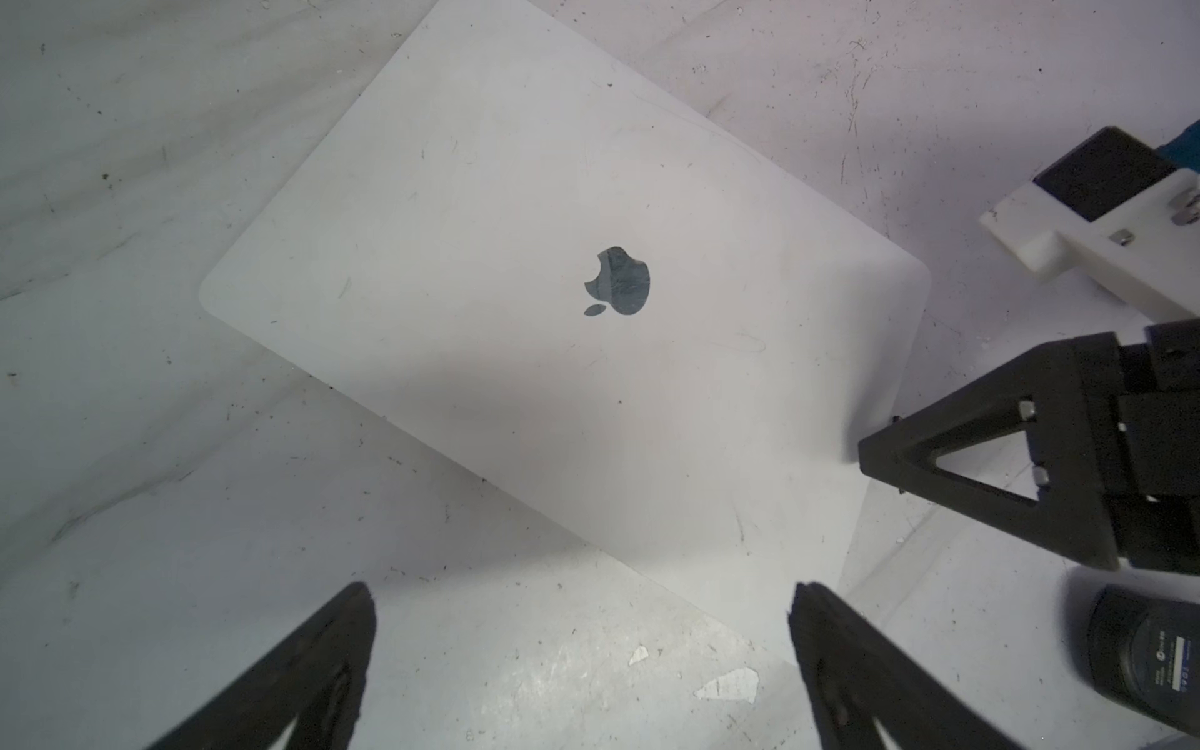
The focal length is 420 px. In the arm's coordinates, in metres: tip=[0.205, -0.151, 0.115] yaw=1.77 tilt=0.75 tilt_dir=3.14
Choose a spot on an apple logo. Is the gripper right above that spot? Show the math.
Apple logo: at (619, 287)
Where the gripper would land: (551, 549)
Offset right in the picture ≈ 0.029 m
Offset up in the picture ≈ 0.113 m
Picture right, in the arm's axes = (cos(yaw), sin(yaw)) = (cos(1.77), sin(1.77)) = (-0.198, 0.980)
Picture up, in the arm's axes = (-sin(yaw), cos(yaw)) = (-0.980, -0.198)
Move = offset right × picture right + offset up × picture up = 0.029 × (-0.198, 0.980) + 0.113 × (-0.980, -0.198) = (-0.116, 0.006) m
New position = tip + move = (0.205, -0.151) + (-0.116, 0.006) = (0.089, -0.145) m
Distance to move = √((-0.116)² + 0.006²) = 0.116 m
Lined up (within 0.02 m)? 0.116 ≥ 0.02, so no
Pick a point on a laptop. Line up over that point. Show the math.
Laptop: at (527, 259)
Where the gripper would land: (551, 549)
Offset right in the picture ≈ -0.016 m
Offset up in the picture ≈ 0.124 m
Picture right, in the arm's axes = (cos(yaw), sin(yaw)) = (cos(1.77), sin(1.77)) = (-0.198, 0.980)
Picture up, in the arm's axes = (-sin(yaw), cos(yaw)) = (-0.980, -0.198)
Move = offset right × picture right + offset up × picture up = -0.016 × (-0.198, 0.980) + 0.124 × (-0.980, -0.198) = (-0.118, -0.040) m
New position = tip + move = (0.205, -0.151) + (-0.118, -0.040) = (0.087, -0.191) m
Distance to move = √((-0.118)² + (-0.040)²) = 0.125 m
Lined up to begin with (within 0.02 m)? 0.125 ≥ 0.02, so no
